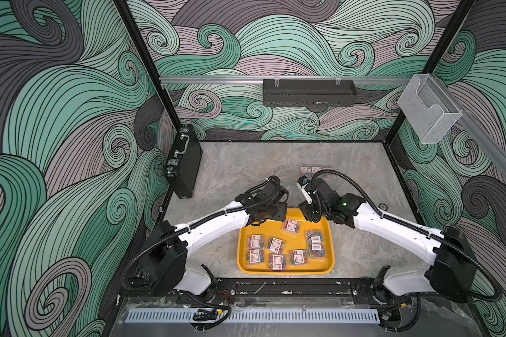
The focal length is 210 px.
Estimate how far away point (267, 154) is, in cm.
117.9
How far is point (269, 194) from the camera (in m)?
0.634
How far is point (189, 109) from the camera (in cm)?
111.5
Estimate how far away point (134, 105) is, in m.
0.852
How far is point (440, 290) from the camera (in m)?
0.453
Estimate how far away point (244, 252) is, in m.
0.825
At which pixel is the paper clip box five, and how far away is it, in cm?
(274, 245), 83.0 cm
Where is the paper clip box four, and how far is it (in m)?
(255, 242), 0.840 m
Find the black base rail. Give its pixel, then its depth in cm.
(230, 292), 74.1 cm
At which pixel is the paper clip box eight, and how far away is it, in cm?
(299, 257), 80.4 cm
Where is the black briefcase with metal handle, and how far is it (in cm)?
(181, 169), 86.6 cm
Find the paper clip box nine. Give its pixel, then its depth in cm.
(313, 237), 85.5 cm
